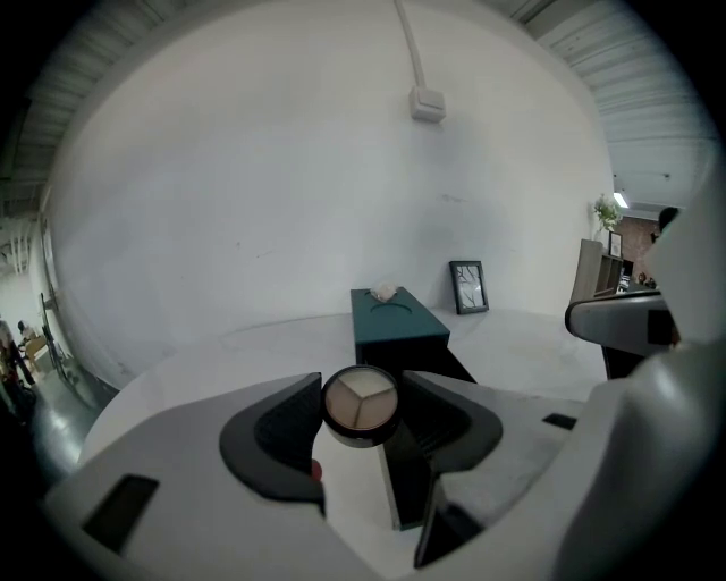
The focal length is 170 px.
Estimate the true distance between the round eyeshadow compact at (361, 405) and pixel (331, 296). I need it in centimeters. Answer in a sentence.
The round eyeshadow compact at (361, 405) and pixel (331, 296) are 38.4 centimeters apart.

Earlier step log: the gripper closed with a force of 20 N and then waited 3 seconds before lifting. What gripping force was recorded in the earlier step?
20 N

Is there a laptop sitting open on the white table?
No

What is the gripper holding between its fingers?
A round, three-section makeup compact

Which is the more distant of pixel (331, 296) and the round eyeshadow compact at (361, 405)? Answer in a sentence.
As for pixel (331, 296) and the round eyeshadow compact at (361, 405), the farther away is pixel (331, 296).

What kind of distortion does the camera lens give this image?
Fisheye distortion with dark corners

